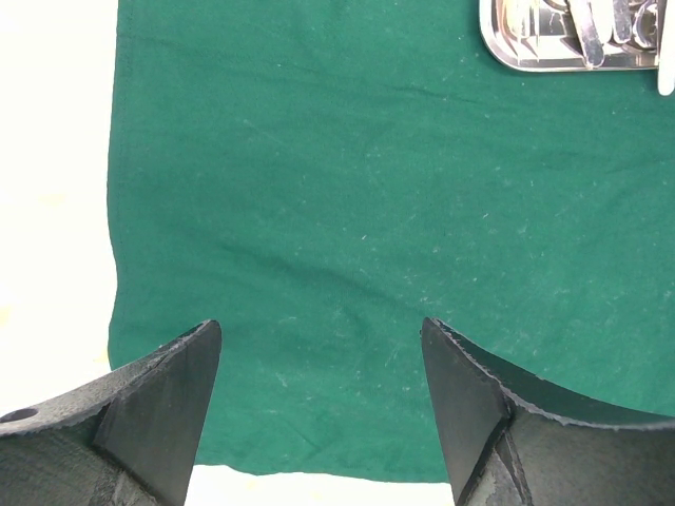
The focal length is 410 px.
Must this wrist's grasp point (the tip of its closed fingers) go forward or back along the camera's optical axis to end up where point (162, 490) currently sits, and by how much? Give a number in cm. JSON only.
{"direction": "back", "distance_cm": 5.1}

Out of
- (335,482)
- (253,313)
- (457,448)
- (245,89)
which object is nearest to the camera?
(457,448)

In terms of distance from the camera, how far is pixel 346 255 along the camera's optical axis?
0.923 feet

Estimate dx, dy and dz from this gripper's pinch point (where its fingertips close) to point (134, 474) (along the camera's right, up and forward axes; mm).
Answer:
(-35, -21, -64)

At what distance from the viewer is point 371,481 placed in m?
0.33

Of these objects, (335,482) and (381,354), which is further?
(335,482)

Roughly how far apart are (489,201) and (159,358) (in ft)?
0.77

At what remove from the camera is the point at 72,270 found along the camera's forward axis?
277 mm

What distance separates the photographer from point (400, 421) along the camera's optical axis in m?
0.31

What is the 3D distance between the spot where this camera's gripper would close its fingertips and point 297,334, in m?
0.15

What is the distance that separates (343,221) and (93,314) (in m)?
0.19

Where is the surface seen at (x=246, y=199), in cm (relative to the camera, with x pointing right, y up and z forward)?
(-6.4, 3.7, 26.9)

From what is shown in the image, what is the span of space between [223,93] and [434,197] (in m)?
0.15

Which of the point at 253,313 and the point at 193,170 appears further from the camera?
the point at 253,313

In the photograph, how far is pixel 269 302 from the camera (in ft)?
0.93

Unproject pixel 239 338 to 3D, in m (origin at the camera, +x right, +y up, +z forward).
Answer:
(-0.073, -0.058, 0.288)

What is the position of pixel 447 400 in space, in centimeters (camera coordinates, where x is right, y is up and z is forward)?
(2.9, -4.1, 11.6)

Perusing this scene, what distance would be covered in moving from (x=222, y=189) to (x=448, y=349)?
200 millimetres

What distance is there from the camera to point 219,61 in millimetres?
249

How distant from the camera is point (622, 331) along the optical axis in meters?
0.30

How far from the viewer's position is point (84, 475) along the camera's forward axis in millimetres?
68

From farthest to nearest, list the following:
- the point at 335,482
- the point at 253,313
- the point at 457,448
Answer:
the point at 335,482 → the point at 253,313 → the point at 457,448

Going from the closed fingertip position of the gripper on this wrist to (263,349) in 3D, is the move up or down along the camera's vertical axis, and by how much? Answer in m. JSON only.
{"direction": "down", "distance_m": 0.042}

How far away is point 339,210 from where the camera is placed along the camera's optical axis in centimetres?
27.3

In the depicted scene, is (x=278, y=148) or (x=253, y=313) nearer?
(x=278, y=148)

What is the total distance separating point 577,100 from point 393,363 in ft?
0.71

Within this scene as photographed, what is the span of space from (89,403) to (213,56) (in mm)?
228
